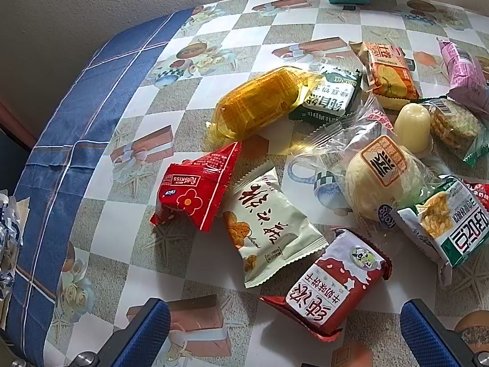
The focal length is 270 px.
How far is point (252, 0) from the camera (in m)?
0.38
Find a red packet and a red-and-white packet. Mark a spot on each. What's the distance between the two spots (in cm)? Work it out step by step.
Red packet: pixel (192, 187), depth ≈ 19.2 cm
Red-and-white packet: pixel (352, 265), depth ≈ 17.1 cm
Difference across the image ≈ 12.4 cm
Depth difference = 19.2 - 17.1 = 2.1 cm
Total distance = sqrt(difference across the image^2 + depth difference^2) = sqrt(12.4^2 + 2.1^2) = 12.6 cm
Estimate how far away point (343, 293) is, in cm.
16.6
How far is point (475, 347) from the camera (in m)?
0.15
